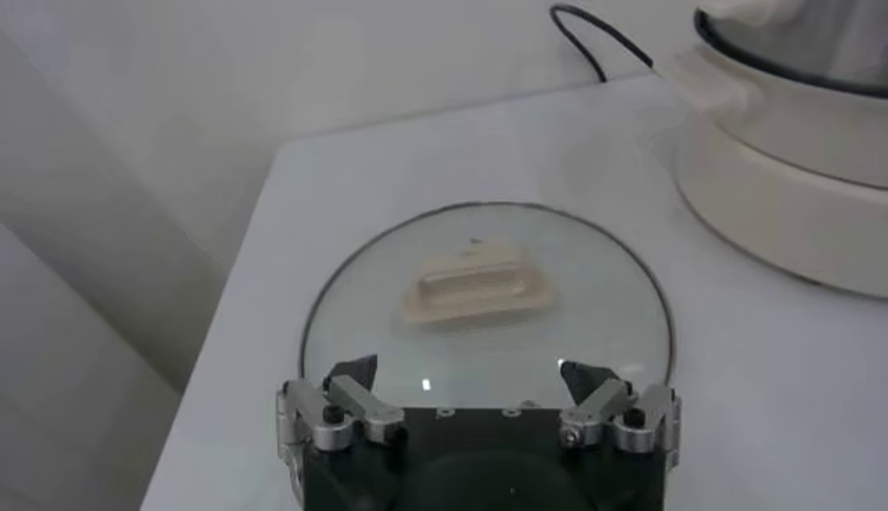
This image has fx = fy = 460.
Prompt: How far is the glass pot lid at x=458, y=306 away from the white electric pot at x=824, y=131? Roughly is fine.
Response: 247 millimetres

